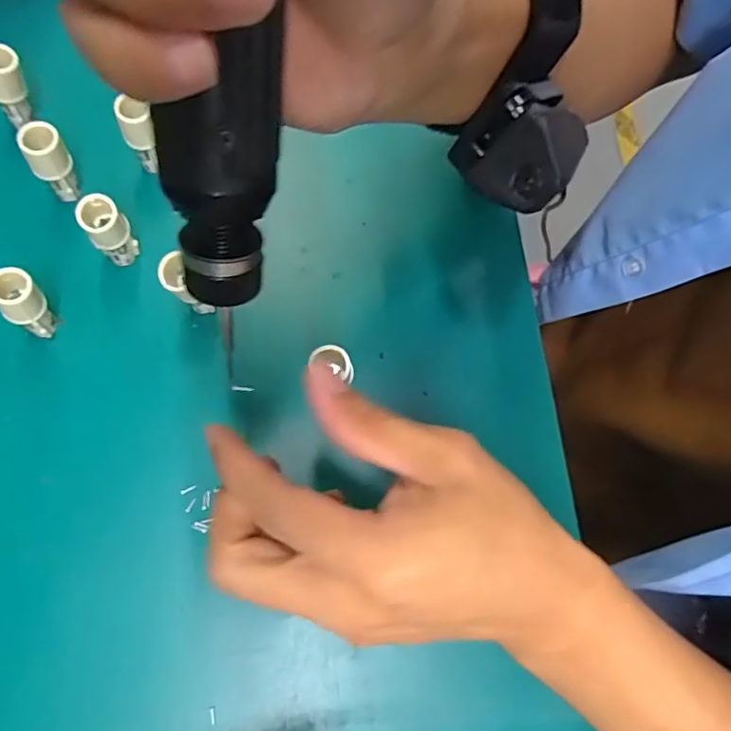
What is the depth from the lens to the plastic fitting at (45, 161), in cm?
28.9
